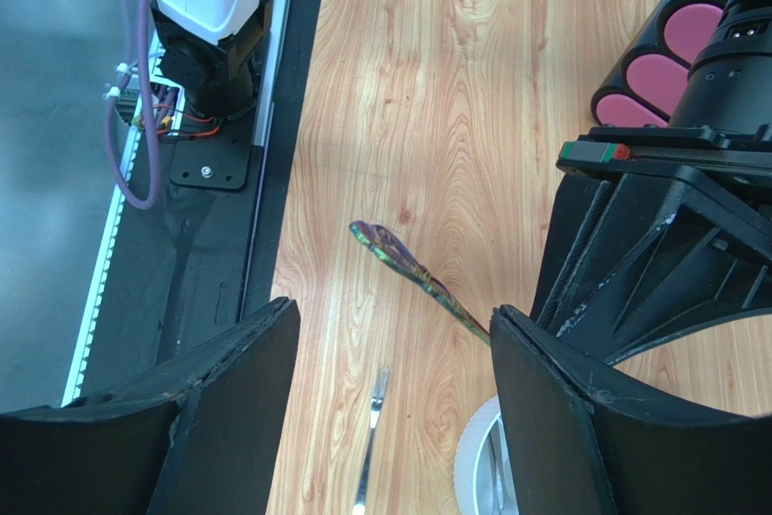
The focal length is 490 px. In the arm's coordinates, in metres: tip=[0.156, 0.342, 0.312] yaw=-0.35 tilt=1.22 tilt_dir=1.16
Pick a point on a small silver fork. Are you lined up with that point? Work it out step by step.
Small silver fork: pixel (370, 444)
Going straight down, the gripper lands at: (349, 387)
Error right in the picture ≈ 0.019 m
Error up in the picture ≈ -0.047 m
Picture right, in the arm's axes = (cos(yaw), sin(yaw)) = (cos(-0.35), sin(-0.35)) = (0.939, -0.343)
Picture up, in the arm's axes = (-sin(yaw), cos(yaw)) = (0.343, 0.939)
Move = error right · picture right + error up · picture up = 0.019 · (0.939, -0.343) + (-0.047) · (0.343, 0.939) = (0.002, -0.051) m
Goal = tip + move = (0.156, 0.342) + (0.002, -0.051) = (0.158, 0.291) m
Distance to move = √(0.002² + (-0.051)²) = 0.051 m
Lined up (within 0.02 m)? 0.051 ≥ 0.02, so no
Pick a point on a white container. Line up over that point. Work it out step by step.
White container: pixel (471, 462)
Going straight down, the gripper lands at: (349, 387)
Error right in the picture ≈ 0.082 m
Error up in the picture ≈ -0.057 m
Picture right, in the arm's axes = (cos(yaw), sin(yaw)) = (cos(-0.35), sin(-0.35)) = (0.939, -0.343)
Picture up, in the arm's axes = (-sin(yaw), cos(yaw)) = (0.343, 0.939)
Move = error right · picture right + error up · picture up = 0.082 · (0.939, -0.343) + (-0.057) · (0.343, 0.939) = (0.057, -0.082) m
Goal = tip + move = (0.156, 0.342) + (0.057, -0.082) = (0.213, 0.260) m
Distance to move = √(0.057² + (-0.082)²) = 0.100 m
Lined up before moving (within 0.02 m)? 0.100 ≥ 0.02, so no
